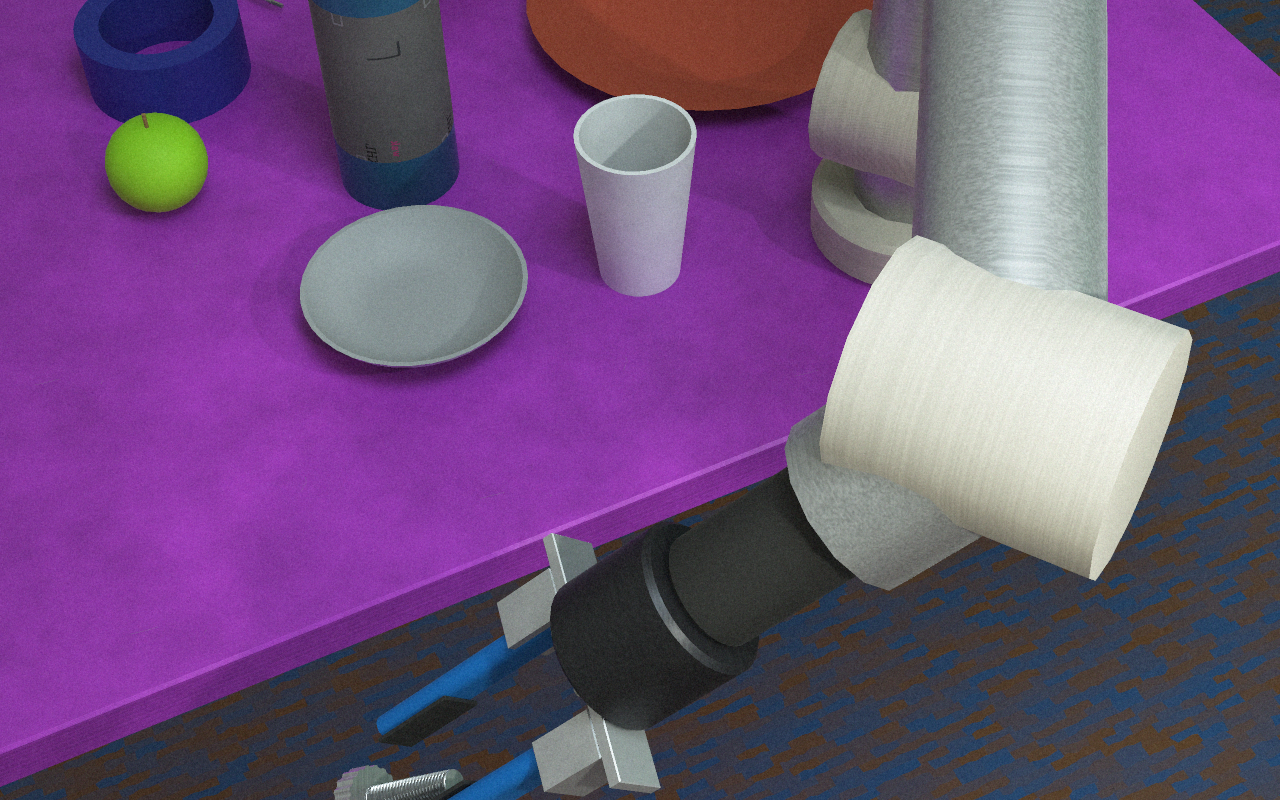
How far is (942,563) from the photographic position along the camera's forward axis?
207.4 centimetres

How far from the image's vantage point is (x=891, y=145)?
111.3cm

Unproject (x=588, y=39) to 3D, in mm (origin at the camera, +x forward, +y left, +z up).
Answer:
(1333, 35, 245)

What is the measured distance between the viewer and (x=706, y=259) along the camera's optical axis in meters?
1.20

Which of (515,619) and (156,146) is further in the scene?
(156,146)

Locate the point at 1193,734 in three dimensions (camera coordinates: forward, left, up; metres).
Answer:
(1.926, -0.544, -0.329)

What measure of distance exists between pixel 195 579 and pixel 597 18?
516 mm

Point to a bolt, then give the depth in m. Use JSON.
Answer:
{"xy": [386, 789], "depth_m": 0.820}

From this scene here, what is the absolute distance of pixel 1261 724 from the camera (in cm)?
193.2

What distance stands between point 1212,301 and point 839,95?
1.33 meters

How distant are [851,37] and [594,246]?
0.21 m

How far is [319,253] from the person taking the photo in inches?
46.27

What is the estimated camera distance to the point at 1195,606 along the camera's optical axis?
6.654ft

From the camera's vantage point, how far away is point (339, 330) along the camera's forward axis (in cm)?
115.4

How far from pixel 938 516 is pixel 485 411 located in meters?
0.50

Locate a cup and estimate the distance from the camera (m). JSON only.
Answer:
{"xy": [638, 200], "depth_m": 1.111}

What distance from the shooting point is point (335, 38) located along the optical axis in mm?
1143

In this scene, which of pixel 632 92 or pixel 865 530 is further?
pixel 632 92
